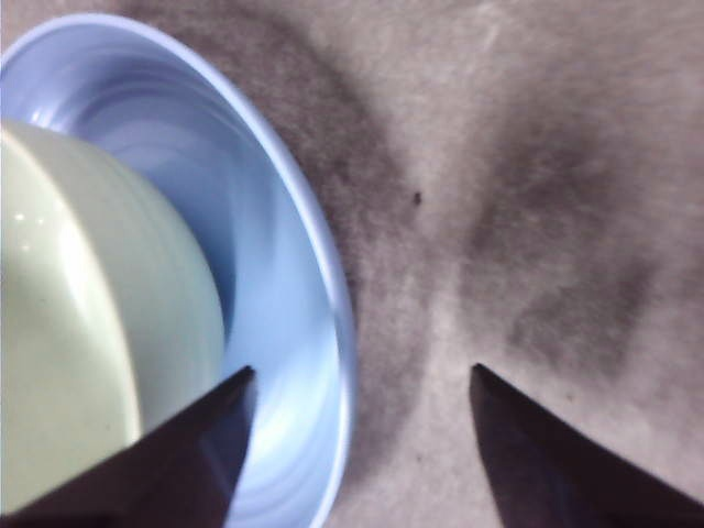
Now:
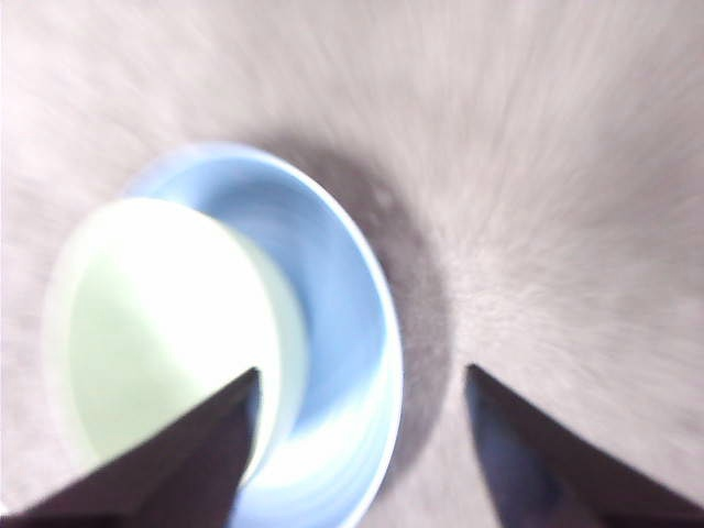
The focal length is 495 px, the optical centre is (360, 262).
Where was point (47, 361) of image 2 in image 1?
out of view
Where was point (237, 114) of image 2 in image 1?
out of view
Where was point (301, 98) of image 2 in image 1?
out of view
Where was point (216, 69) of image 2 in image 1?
out of view
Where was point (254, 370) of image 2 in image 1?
on the gripper
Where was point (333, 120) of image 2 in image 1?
out of view
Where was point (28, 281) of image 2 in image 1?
out of view
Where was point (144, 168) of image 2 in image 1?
out of view
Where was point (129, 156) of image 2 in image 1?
out of view
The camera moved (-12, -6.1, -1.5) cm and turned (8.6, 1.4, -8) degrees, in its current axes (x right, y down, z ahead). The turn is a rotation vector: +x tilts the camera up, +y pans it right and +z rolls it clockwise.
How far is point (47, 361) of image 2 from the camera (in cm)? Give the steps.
In image 1: out of view, so can't triangulate
Estimated depth ≈ 34.9 cm
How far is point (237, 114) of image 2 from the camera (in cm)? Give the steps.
In image 1: out of view, so can't triangulate
Estimated depth ≈ 26.3 cm
